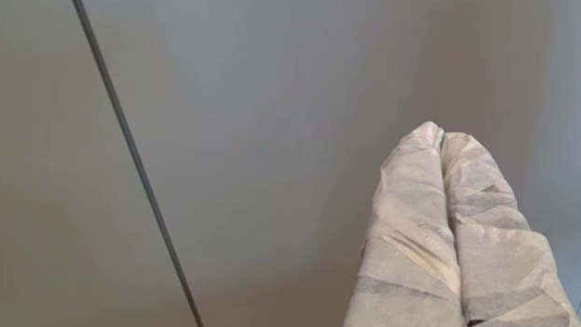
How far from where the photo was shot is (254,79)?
0.401 m

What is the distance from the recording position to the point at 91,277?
0.463 meters

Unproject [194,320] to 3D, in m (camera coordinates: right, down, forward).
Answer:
(-0.080, 0.134, 0.530)

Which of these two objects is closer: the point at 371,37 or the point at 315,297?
the point at 371,37

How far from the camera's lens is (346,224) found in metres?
0.514

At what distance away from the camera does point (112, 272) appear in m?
0.467

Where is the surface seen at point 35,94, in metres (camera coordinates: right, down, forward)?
(-0.140, -0.038, 0.365)

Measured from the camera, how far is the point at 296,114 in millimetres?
429

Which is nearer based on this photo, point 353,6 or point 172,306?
point 353,6

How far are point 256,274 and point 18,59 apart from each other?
252 millimetres

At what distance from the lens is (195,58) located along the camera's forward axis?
0.381 meters

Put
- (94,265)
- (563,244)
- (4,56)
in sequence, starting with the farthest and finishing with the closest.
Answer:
1. (563,244)
2. (94,265)
3. (4,56)

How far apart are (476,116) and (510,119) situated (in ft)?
0.123

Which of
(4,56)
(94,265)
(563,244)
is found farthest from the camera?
(563,244)

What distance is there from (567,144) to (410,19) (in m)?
0.241

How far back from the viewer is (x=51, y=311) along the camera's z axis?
0.471 metres

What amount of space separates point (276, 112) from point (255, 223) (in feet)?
0.338

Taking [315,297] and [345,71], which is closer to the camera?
[345,71]

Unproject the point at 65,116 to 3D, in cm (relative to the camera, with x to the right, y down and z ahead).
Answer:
(-12.9, -2.7, 37.9)

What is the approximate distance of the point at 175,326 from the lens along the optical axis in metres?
0.528

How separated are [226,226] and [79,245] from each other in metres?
0.102

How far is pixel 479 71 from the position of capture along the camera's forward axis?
1.491 feet
